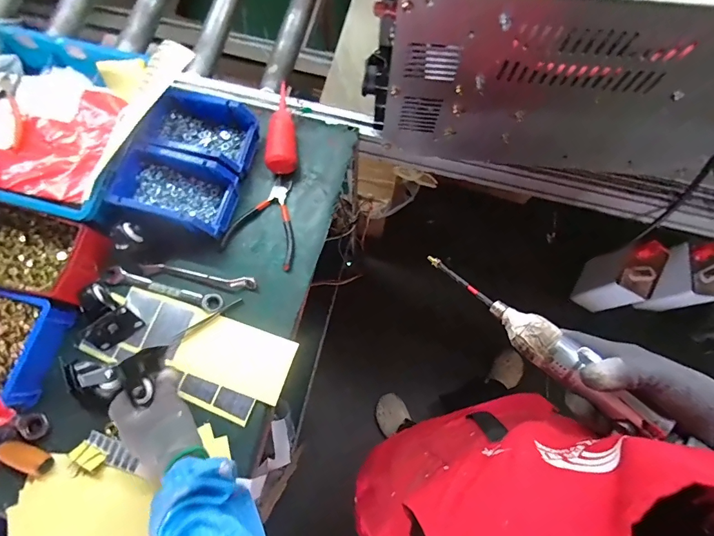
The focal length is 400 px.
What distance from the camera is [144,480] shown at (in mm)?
522

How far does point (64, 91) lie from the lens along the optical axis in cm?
64.2

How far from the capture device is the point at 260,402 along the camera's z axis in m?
0.552

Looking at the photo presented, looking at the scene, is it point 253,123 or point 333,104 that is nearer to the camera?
point 253,123

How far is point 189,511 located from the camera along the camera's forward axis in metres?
0.379

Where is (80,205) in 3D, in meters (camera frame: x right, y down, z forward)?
(-0.391, -0.089, 0.560)

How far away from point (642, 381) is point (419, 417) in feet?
3.309

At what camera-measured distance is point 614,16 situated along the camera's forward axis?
39.8 cm

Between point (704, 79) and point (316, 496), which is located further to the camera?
point (316, 496)

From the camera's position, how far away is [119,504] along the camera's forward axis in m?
0.516

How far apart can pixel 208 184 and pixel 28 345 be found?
32.7cm

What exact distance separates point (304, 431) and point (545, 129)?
96.9 cm

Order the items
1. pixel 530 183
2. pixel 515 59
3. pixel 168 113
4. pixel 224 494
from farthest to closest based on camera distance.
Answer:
pixel 530 183 > pixel 168 113 > pixel 515 59 > pixel 224 494

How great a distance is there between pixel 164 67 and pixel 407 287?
91.2 cm

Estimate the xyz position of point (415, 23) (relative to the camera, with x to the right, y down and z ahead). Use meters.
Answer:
(0.065, -0.269, 0.438)

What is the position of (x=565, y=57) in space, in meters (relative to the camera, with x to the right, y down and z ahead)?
(0.245, -0.246, 0.468)

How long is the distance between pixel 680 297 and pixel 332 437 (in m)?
1.115

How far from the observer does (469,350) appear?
1.232m

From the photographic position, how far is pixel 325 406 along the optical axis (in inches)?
47.41

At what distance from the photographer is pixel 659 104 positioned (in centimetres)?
53.8

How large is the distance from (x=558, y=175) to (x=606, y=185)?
86 millimetres

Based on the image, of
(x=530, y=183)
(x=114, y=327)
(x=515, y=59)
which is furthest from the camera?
(x=530, y=183)

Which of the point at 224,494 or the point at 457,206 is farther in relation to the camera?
the point at 457,206
